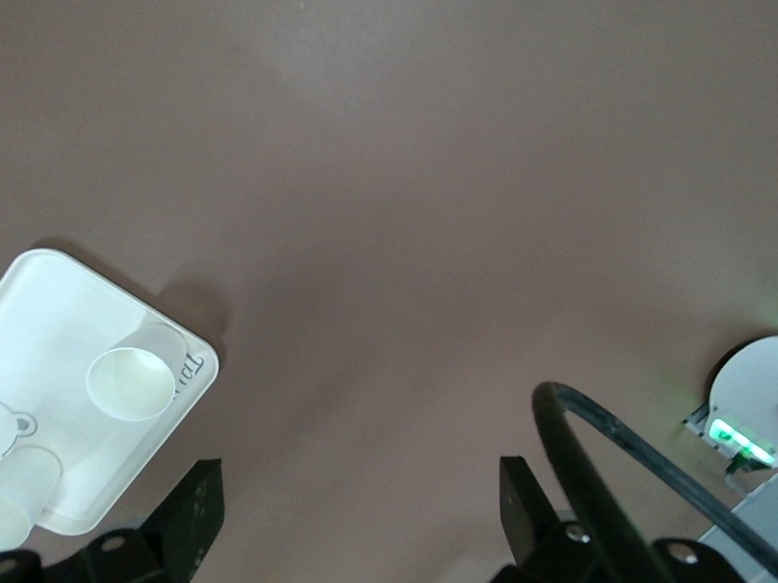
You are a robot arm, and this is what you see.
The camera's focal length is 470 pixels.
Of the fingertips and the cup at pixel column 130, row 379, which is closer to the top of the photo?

The cup at pixel column 130, row 379.

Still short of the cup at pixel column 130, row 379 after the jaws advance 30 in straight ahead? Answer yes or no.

No.

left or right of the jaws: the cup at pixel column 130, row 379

Left.

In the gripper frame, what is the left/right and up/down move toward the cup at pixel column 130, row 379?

Left by 10.0 in and down by 2.6 in.

